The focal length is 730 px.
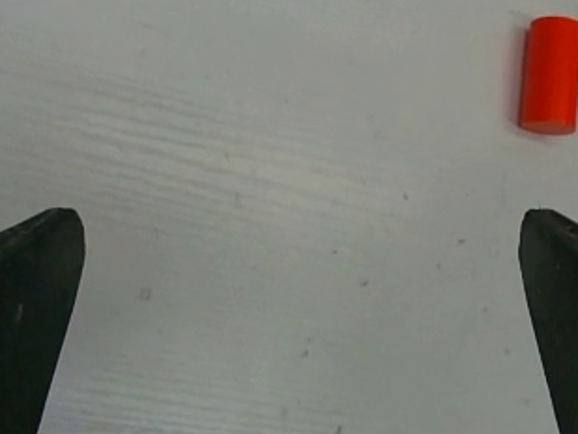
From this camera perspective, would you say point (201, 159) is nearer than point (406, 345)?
Yes

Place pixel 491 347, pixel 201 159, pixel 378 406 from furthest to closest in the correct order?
pixel 491 347 > pixel 378 406 > pixel 201 159

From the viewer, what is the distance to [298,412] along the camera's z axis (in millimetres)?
277

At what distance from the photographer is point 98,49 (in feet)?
0.831

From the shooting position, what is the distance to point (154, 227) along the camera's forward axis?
25.9 cm

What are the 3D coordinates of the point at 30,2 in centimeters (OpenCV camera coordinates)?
(-8.7, -7.2, 24.5)

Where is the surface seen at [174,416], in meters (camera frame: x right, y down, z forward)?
(-0.039, 0.067, 0.259)

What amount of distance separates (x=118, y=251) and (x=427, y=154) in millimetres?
132

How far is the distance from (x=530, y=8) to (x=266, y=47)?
0.457ft

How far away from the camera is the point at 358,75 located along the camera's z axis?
294 mm

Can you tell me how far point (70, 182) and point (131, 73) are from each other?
0.044 metres

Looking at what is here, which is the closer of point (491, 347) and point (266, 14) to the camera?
point (266, 14)

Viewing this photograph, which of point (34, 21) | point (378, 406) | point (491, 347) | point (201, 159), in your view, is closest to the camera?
point (34, 21)

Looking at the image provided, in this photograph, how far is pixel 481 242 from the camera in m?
0.314

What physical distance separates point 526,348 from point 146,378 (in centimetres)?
16.5

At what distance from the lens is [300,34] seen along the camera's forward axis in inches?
11.18

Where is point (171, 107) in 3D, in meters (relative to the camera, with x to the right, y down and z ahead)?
(-0.042, -0.040, 0.263)

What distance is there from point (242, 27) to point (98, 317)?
0.384ft

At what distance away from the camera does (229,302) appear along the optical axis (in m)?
0.268

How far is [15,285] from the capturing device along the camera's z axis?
4.94 inches

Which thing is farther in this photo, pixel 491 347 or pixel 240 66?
pixel 491 347

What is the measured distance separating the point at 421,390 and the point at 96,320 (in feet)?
0.431

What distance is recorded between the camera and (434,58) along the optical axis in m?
0.309
